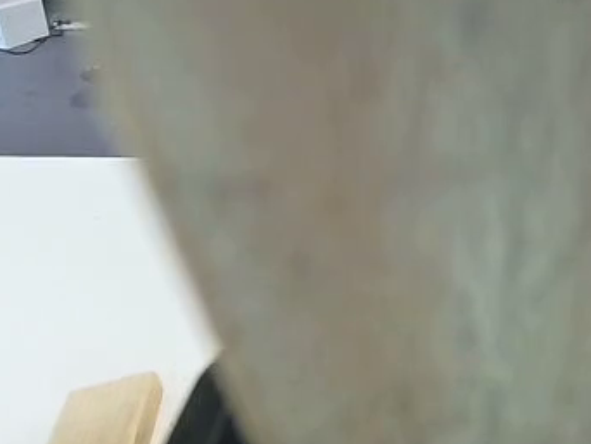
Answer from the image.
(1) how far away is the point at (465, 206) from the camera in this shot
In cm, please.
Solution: 4.5 cm.
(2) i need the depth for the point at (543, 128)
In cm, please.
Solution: 4.2 cm.
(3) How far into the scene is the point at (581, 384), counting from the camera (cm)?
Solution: 4.9 cm.
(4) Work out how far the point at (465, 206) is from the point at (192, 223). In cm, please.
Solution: 2.5 cm.
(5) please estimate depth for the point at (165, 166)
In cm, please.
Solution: 5.1 cm.
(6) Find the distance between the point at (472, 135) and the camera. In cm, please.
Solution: 4.3 cm.
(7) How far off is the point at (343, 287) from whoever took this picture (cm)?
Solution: 5.1 cm.
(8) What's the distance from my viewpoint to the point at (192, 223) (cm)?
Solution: 5.2 cm.
